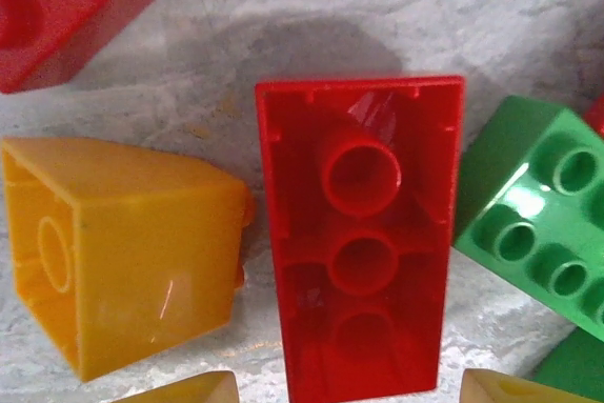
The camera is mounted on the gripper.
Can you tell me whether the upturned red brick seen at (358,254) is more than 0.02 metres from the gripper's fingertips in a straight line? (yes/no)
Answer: yes
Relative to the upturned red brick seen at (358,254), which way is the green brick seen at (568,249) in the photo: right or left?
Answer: right
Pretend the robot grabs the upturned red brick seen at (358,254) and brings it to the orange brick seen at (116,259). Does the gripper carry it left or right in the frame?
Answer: left
